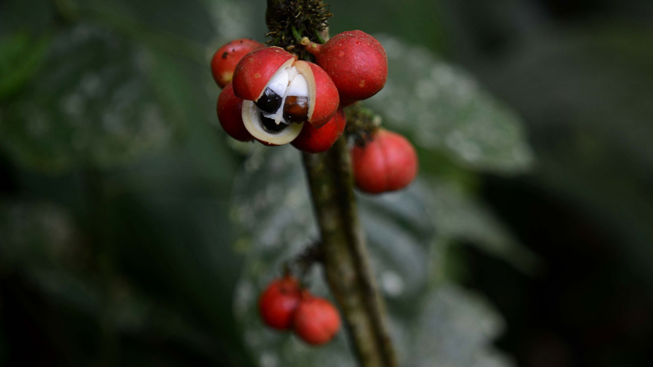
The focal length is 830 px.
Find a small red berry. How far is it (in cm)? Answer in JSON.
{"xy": [353, 64], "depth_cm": 20.0}
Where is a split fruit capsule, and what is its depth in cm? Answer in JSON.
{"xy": [282, 95], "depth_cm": 19.8}
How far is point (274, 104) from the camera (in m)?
0.198
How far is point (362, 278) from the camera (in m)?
0.246
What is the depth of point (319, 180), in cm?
22.4
